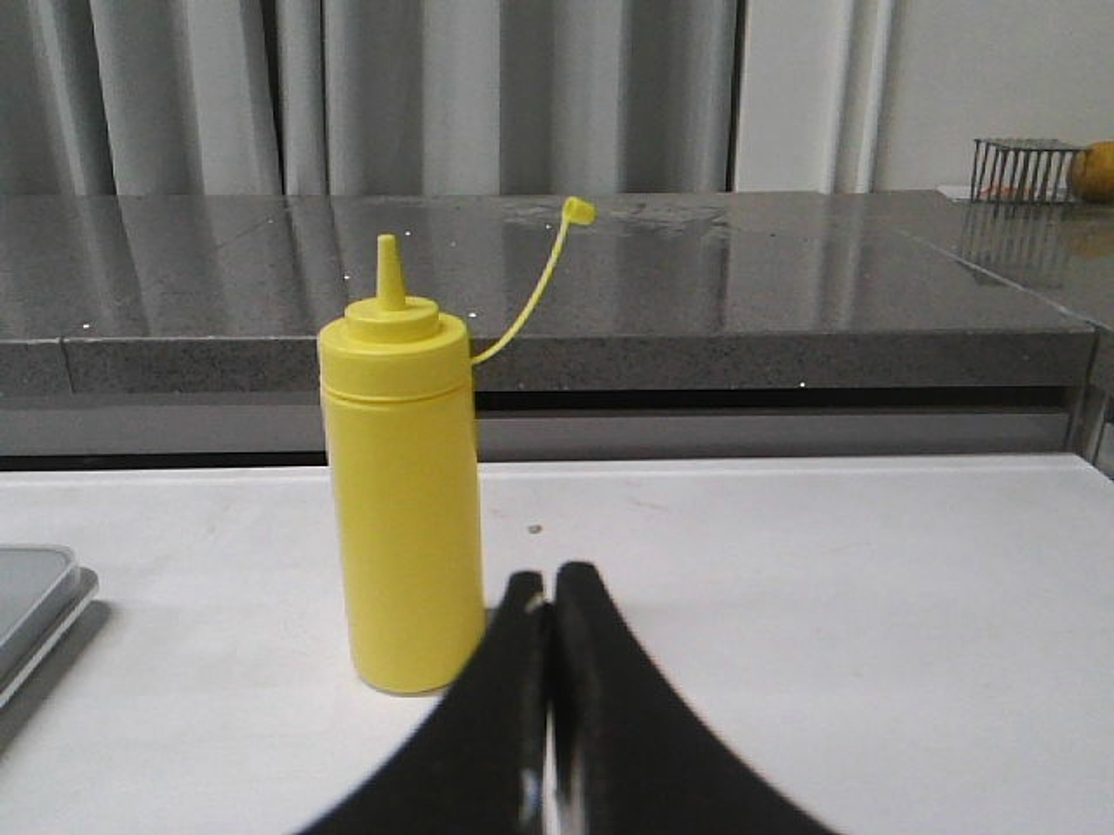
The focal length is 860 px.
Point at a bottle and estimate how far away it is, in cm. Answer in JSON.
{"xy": [395, 364], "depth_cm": 32.9}
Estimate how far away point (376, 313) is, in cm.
34.3
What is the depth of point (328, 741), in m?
0.361
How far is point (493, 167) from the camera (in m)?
1.134
